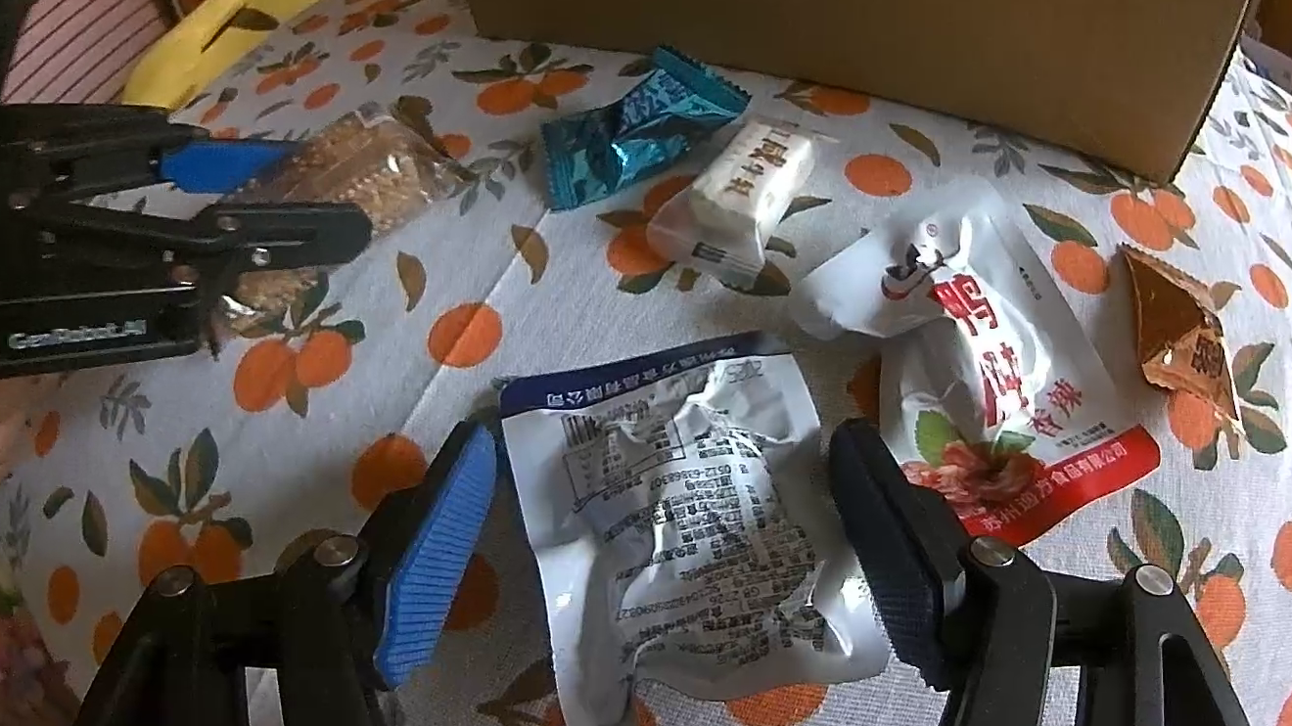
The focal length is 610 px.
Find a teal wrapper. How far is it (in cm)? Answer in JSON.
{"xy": [634, 138], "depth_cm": 17.7}
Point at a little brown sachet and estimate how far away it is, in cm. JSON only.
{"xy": [1177, 334], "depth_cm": 11.0}
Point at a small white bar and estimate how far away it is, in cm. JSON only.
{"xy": [743, 196], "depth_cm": 15.3}
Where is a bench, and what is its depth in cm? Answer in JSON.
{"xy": [499, 302], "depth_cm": 15.6}
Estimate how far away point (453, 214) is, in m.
0.182
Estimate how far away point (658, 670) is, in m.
0.082
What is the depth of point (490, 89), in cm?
22.9
